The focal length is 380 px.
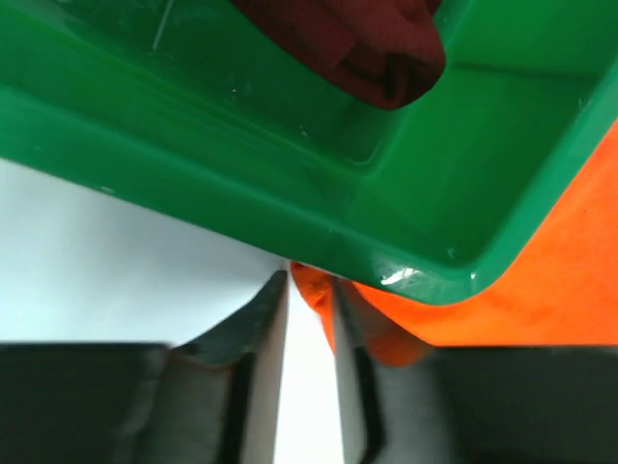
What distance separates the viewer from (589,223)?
17.8 cm

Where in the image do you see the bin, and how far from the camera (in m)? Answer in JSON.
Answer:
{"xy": [290, 184], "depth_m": 0.088}

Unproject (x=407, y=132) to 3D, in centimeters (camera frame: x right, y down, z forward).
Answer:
(3.3, -3.3, 12.6)

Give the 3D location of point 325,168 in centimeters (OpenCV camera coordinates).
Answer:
(0.6, -2.0, 11.9)

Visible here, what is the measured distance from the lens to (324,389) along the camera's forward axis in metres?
0.183

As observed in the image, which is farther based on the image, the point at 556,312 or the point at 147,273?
the point at 556,312

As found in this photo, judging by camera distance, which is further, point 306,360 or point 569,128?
point 306,360

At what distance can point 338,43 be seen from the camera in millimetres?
99

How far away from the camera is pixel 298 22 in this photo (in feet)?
0.313

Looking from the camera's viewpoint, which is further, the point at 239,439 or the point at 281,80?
the point at 281,80

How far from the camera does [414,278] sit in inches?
3.64

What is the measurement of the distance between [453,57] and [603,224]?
12.9 cm

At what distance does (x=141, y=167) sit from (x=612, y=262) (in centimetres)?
23.6

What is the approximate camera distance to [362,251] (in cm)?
8.7

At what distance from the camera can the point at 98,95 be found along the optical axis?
0.252 feet

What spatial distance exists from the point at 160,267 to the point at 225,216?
71 millimetres

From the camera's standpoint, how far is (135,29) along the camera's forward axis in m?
0.107

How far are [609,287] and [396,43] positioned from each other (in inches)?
7.84
